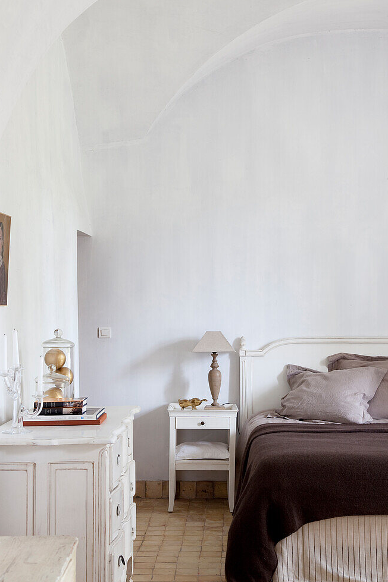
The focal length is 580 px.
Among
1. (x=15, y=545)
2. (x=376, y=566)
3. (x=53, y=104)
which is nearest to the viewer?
(x=15, y=545)

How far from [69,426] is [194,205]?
2.36 meters

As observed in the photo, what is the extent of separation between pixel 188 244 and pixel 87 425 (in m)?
2.18

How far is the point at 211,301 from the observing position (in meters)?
4.36

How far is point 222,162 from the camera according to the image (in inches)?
173

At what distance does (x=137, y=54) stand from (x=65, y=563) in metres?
3.33

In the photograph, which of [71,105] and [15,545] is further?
[71,105]

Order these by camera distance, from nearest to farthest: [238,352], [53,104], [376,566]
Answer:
[376,566], [53,104], [238,352]

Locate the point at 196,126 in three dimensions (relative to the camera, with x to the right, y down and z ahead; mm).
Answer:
(21, -1265, 4411)

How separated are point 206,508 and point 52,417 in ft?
6.52

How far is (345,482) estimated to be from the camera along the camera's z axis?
2.80 m

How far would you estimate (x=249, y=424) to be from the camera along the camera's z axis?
3.97 m

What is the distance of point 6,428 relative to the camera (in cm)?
235

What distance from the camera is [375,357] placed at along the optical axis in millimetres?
4235

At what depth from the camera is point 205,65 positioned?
4074mm

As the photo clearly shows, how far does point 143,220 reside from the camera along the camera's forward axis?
4391 mm

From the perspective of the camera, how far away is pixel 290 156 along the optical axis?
439cm

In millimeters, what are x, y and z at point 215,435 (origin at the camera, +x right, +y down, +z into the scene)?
(162, 1077, 4287)

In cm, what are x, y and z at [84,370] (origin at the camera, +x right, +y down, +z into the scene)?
(-83, 60, 439)

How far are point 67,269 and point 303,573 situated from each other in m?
2.14

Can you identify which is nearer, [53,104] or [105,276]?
[53,104]

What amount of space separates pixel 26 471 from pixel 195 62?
9.46ft
